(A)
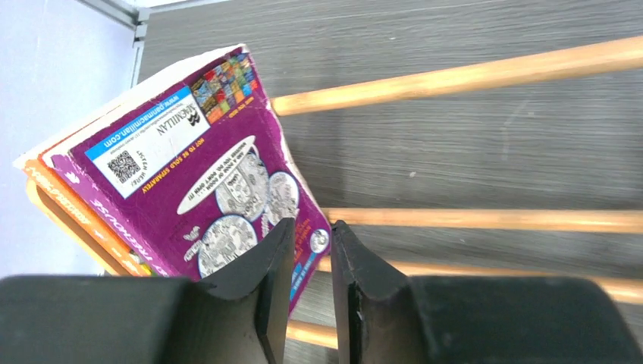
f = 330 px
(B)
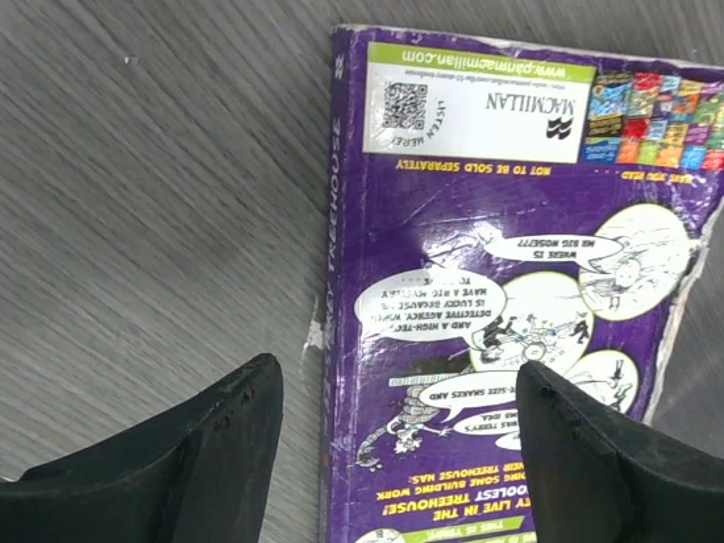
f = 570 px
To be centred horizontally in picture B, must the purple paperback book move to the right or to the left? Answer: Left
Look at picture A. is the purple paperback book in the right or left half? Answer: Left
